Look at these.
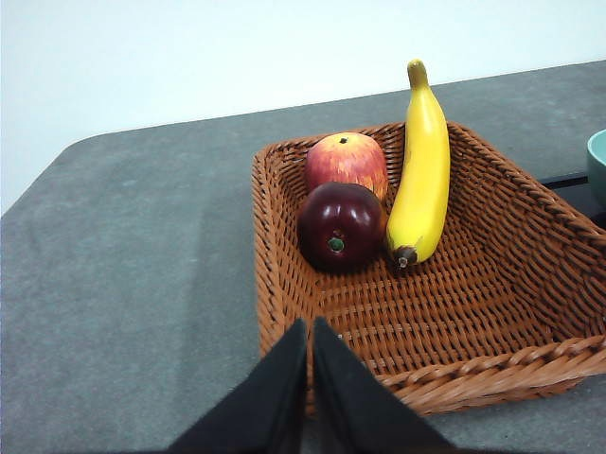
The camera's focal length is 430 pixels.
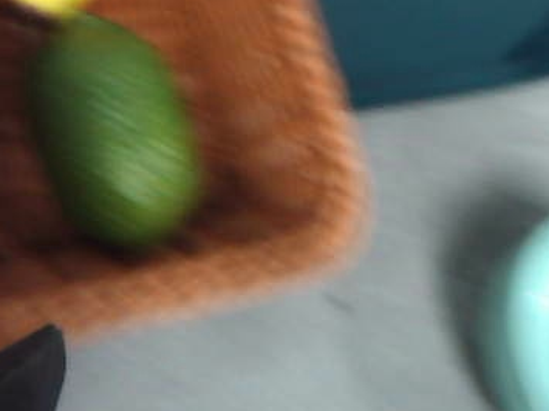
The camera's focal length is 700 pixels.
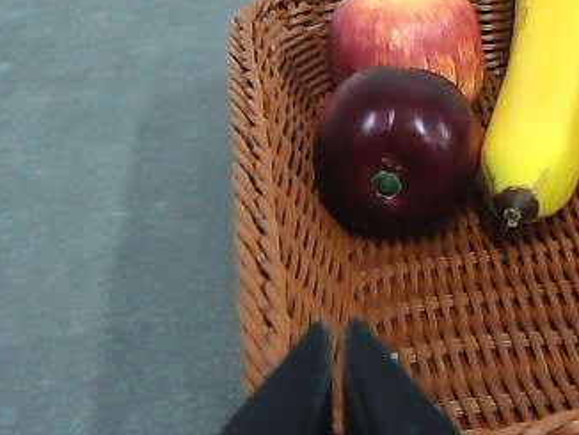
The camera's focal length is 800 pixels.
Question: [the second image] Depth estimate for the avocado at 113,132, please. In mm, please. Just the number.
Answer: 245

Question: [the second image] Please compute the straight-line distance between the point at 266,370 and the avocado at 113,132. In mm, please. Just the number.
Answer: 122

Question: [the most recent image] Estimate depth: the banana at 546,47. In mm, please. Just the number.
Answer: 325

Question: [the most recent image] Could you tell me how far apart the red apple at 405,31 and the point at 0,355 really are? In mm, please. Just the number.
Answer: 202

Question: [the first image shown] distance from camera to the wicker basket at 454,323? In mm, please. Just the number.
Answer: 271

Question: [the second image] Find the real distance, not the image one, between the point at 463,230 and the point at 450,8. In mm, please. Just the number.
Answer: 133

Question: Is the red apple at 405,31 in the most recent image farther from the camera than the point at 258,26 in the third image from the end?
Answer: no

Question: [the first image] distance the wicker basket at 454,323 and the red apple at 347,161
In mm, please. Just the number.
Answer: 144

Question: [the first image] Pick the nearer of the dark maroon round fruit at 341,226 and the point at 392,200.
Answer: dark maroon round fruit at 341,226

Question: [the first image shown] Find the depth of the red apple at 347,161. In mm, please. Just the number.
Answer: 336

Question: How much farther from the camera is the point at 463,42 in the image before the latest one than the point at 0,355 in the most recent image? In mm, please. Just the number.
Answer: 81

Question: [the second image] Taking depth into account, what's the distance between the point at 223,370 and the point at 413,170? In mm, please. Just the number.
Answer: 140

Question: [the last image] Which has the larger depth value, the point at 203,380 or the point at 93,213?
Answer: point at 93,213

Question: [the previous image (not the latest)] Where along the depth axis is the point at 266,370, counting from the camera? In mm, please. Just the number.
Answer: 302

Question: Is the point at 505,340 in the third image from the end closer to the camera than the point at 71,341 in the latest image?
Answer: yes

